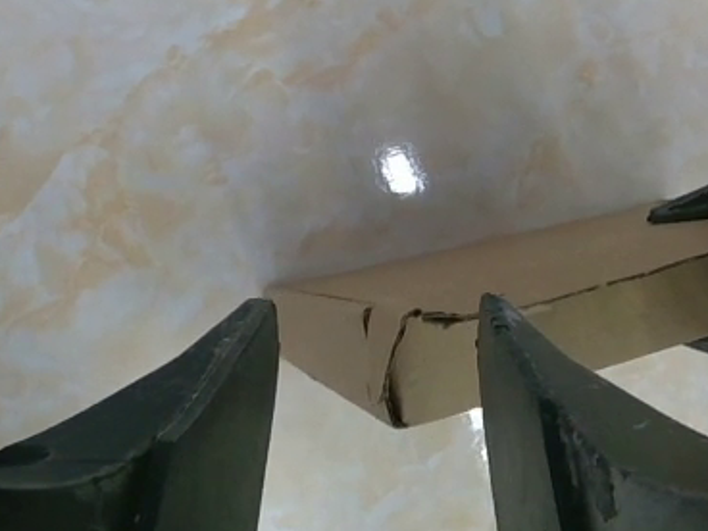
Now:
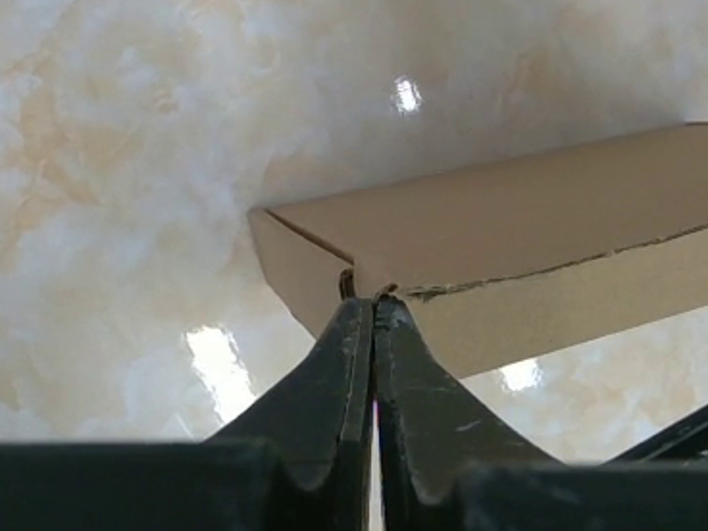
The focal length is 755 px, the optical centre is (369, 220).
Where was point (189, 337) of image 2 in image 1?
hidden
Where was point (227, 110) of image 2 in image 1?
[272, 184]
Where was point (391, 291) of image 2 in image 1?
moved
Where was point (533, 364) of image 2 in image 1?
hidden
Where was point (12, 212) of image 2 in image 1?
[72, 272]
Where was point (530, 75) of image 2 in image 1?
[542, 160]
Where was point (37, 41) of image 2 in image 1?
[105, 117]
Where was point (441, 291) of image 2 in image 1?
moved
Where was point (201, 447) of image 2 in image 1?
on the gripper
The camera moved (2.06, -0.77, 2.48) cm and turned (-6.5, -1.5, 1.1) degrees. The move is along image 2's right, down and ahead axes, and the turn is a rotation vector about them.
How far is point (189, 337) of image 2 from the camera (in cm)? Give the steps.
Match in image 1: hidden, so can't triangulate
Depth by eye ≈ 28.5 cm
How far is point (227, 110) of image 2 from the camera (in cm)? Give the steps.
Match in image 1: (272, 184)
Lens distortion: small
With the camera's turn undone = (272, 184) rotated by (6.5, 1.5, -1.1) degrees = (290, 99)
Disparity in x = 290 - 227 = 63 px
Pixels from centre = 290 - 369 = -79 px
Depth = (focal length · move right - pixels from centre · move ahead) / disparity = (755 · 2.06 - (-79) · 2.48) / 63 = (1555.3 - (-195.92)) / 63 = 1751.22 / 63 = 27.8 cm
